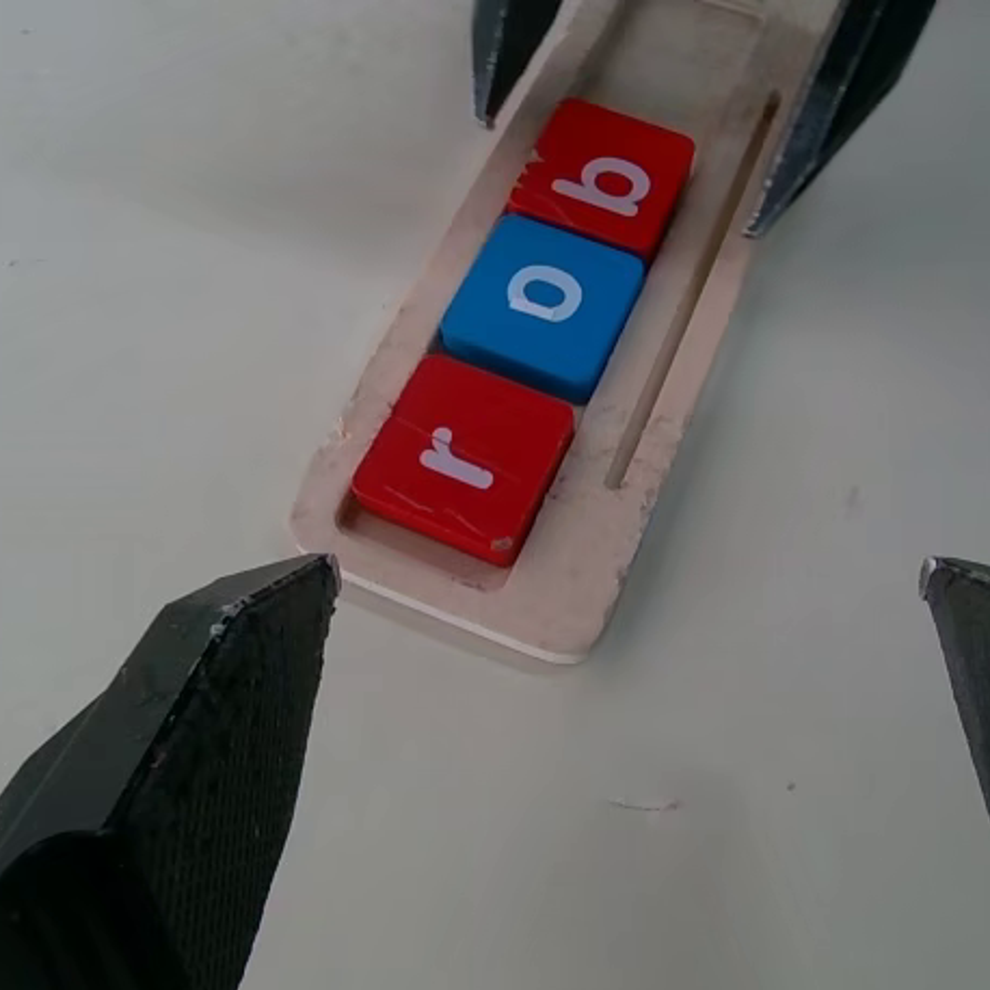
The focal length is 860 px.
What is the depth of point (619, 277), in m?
0.164
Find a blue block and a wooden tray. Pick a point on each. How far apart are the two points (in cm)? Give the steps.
Blue block: pixel (539, 312), depth ≈ 16.0 cm
Wooden tray: pixel (712, 70), depth ≈ 19.4 cm
Gap across the image ≈ 7.5 cm
Depth gap = 19.4 − 16.0 = 3.4 cm
Straight-line distance = √(gap across the image² + depth gap²) = √(7.5² + 3.4²) = 8.2 cm
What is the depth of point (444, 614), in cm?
14.4
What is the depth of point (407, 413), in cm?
15.2
